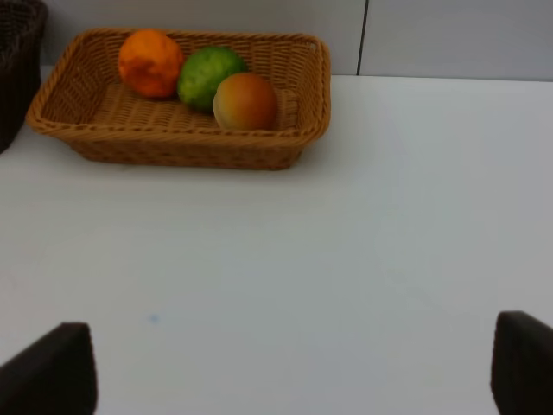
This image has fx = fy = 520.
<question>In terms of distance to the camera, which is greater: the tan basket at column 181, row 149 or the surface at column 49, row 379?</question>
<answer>tan basket at column 181, row 149</answer>
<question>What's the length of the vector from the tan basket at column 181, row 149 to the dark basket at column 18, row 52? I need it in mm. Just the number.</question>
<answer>196</answer>
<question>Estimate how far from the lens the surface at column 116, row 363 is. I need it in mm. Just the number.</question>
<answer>407</answer>
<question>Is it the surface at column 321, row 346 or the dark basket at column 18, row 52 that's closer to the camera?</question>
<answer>surface at column 321, row 346</answer>
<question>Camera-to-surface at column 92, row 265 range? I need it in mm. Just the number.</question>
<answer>472</answer>
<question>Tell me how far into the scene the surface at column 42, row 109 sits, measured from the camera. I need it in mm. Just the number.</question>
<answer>517</answer>
